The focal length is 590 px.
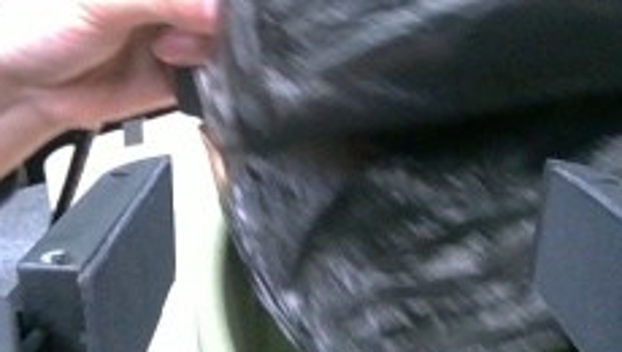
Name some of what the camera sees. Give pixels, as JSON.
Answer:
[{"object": "bag", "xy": [428, 204]}]

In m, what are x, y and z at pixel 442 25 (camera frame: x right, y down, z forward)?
(0.029, -0.034, 0.131)

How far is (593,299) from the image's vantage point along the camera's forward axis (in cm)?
8.9

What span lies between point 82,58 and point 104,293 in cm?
18.5

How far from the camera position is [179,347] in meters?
0.376

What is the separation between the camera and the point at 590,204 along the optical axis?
8.9cm

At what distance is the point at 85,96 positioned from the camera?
0.255m

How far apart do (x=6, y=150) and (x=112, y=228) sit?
0.220 m

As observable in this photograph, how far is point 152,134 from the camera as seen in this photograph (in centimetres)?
56.6

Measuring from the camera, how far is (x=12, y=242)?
1393mm

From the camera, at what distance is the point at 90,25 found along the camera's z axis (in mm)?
223

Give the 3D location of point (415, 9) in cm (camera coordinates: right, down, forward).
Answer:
(2.3, -3.8, 13.2)

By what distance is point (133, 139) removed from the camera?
555 mm
